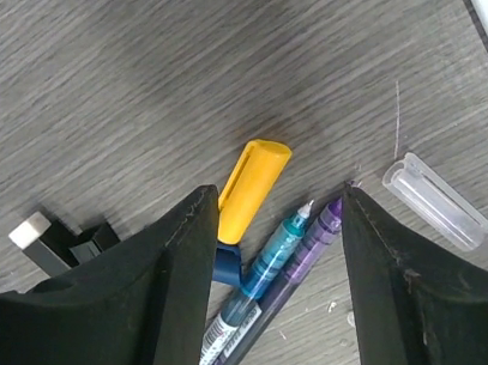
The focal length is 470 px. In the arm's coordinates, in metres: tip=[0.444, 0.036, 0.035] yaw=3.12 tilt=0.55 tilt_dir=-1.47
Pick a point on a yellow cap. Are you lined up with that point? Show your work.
Yellow cap: at (263, 158)
Going straight down, the gripper lands at: (278, 180)
Error right in the image: about -0.005 m
Error up in the image: about 0.008 m
Image right, in the arm's axes = (cos(yaw), sin(yaw)) = (cos(3.12), sin(3.12)) = (-1.000, 0.022)
Image up, in the arm's axes = (-sin(yaw), cos(yaw)) = (-0.022, -1.000)
Move = error right * image right + error up * image up = -0.005 * (-1.000, 0.022) + 0.008 * (-0.022, -1.000) = (0.005, -0.008) m
Target = tip + move = (0.444, 0.036) + (0.005, -0.008) = (0.449, 0.028) m
Distance to move = sqrt(0.005^2 + (-0.008)^2) = 0.009 m
Lined up (within 0.02 m)? 0.009 < 0.02, so yes
